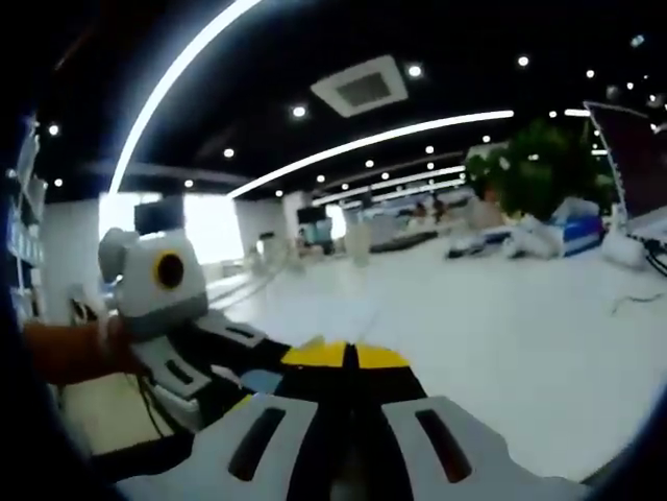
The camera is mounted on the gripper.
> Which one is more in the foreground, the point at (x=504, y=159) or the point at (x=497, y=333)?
The point at (x=497, y=333).
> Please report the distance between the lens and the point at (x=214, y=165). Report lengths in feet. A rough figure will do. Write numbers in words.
Thirteen feet.
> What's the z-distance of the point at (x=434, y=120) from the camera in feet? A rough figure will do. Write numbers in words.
Twelve feet.
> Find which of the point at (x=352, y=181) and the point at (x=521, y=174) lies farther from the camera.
The point at (x=352, y=181).
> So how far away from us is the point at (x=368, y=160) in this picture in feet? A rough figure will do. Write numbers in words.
Eighteen feet.
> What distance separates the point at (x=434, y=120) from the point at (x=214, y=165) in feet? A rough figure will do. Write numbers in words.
Fifteen feet.
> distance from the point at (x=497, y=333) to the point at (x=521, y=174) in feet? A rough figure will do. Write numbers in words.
One foot.
